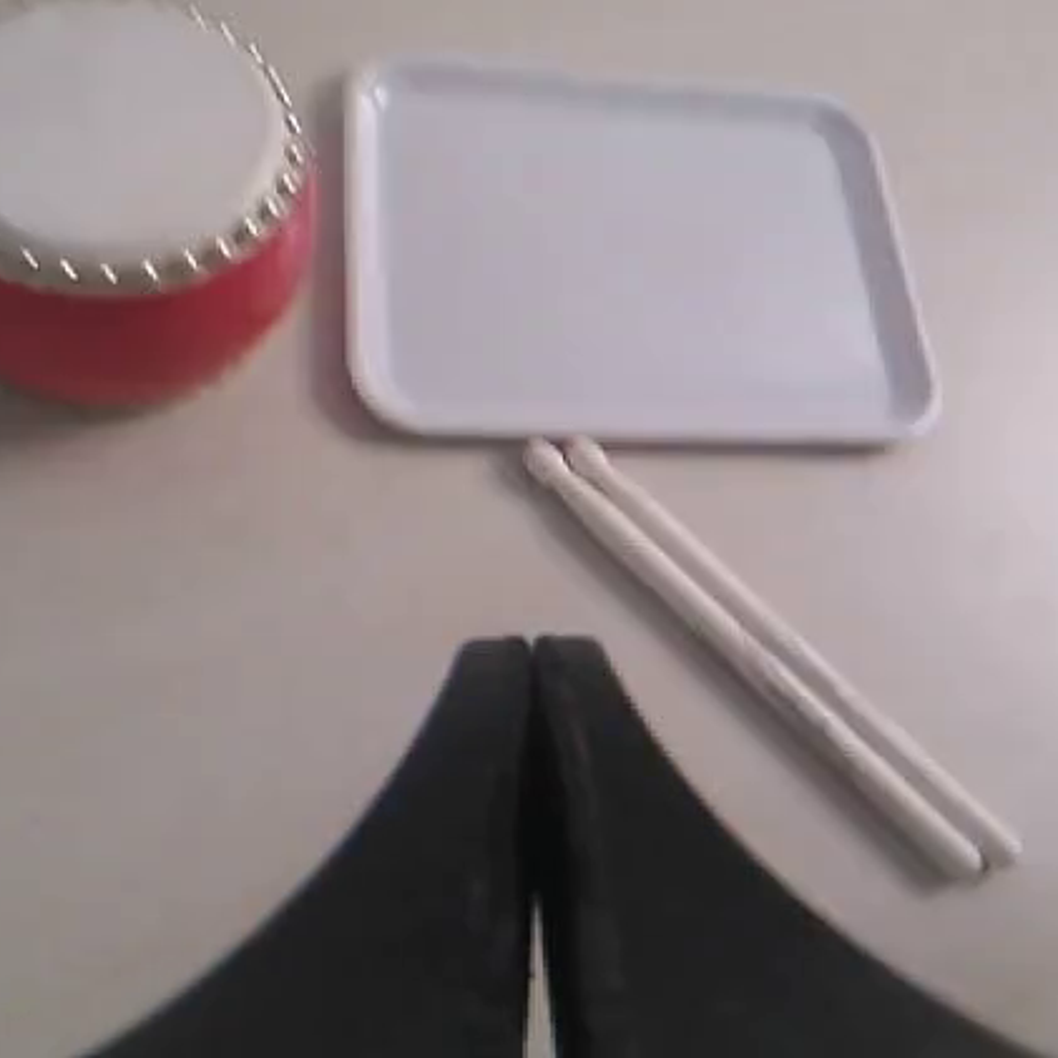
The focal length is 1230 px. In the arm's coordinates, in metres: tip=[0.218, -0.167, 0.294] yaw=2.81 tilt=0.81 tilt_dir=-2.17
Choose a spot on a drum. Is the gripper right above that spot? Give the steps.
Drum: pixel (101, 192)
Going straight down, the gripper lands at: (255, 879)
Offset right in the image ~ -0.069 m
Offset up in the image ~ 0.184 m
Image right, in the arm's axes = (cos(yaw), sin(yaw)) = (cos(2.81), sin(2.81)) = (-0.946, 0.326)
Image up, in the arm's axes = (-sin(yaw), cos(yaw)) = (-0.326, -0.946)
Move = offset right * image right + offset up * image up = -0.069 * (-0.946, 0.326) + 0.184 * (-0.326, -0.946) = (0.005, -0.197) m
New position = tip + move = (0.218, -0.167) + (0.005, -0.197) = (0.223, -0.364) m
Distance to move = sqrt(0.005**2 + (-0.197)**2) = 0.197 m
Lined up (within 0.02 m)? 0.197 >= 0.02, so no
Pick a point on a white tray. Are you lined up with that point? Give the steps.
White tray: pixel (609, 260)
Going straight down, the gripper lands at: (255, 879)
Offset right in the image ~ 0.128 m
Offset up in the image ~ 0.247 m
Image right, in the arm's axes = (cos(yaw), sin(yaw)) = (cos(2.81), sin(2.81)) = (-0.946, 0.326)
Image up, in the arm's axes = (-sin(yaw), cos(yaw)) = (-0.326, -0.946)
Move = offset right * image right + offset up * image up = 0.128 * (-0.946, 0.326) + 0.247 * (-0.326, -0.946) = (-0.202, -0.192) m
New position = tip + move = (0.218, -0.167) + (-0.202, -0.192) = (0.016, -0.359) m
Distance to move = sqrt((-0.202)**2 + (-0.192)**2) = 0.279 m
Lined up (within 0.02 m)? 0.279 >= 0.02, so no
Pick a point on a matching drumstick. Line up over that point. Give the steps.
Matching drumstick: pixel (910, 812)
Going straight down, the gripper lands at: (255, 879)
Offset right in the image ~ 0.231 m
Offset up in the image ~ 0.026 m
Image right, in the arm's axes = (cos(yaw), sin(yaw)) = (cos(2.81), sin(2.81)) = (-0.946, 0.326)
Image up, in the arm's axes = (-sin(yaw), cos(yaw)) = (-0.326, -0.946)
Move = offset right * image right + offset up * image up = 0.231 * (-0.946, 0.326) + 0.026 * (-0.326, -0.946) = (-0.227, 0.051) m
New position = tip + move = (0.218, -0.167) + (-0.227, 0.051) = (-0.009, -0.116) m
Distance to move = sqrt((-0.227)**2 + 0.051**2) = 0.233 m
Lined up to begin with (within 0.02 m)? 0.233 >= 0.02, so no
